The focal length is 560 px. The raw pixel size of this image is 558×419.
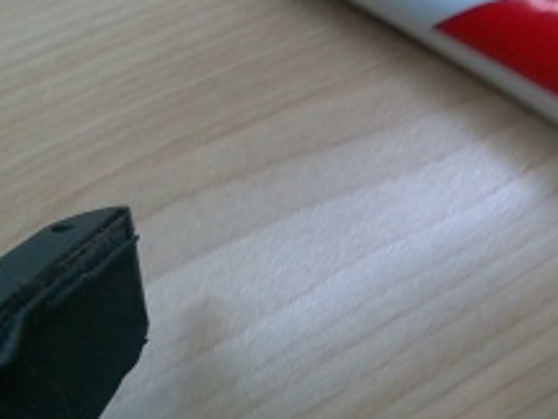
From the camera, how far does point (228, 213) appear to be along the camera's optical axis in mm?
133

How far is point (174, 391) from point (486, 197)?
82 millimetres

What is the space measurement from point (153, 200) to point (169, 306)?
0.083 ft

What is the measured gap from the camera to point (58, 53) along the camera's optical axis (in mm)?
152

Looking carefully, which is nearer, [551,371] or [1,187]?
[551,371]

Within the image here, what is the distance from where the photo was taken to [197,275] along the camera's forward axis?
5.08 inches

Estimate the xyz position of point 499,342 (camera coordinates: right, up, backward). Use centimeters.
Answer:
(4.8, -2.9, -11.6)

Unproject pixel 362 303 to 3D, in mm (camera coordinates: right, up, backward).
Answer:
(19, -21, -123)

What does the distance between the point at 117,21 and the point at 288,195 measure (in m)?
0.07

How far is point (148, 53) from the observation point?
150 mm

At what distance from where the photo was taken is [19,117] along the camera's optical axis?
0.482 feet

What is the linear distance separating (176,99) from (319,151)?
0.122ft

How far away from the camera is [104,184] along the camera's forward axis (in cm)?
13.9

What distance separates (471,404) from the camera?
113 millimetres

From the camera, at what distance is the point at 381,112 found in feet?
0.45

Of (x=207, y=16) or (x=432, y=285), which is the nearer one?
(x=432, y=285)

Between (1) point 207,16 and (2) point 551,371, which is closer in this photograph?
(2) point 551,371

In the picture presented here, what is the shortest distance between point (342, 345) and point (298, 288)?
16mm

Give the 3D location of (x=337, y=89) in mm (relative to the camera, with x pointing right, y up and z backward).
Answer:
(15, 30, -142)

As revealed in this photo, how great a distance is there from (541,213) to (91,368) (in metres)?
0.10

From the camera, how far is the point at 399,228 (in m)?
0.13
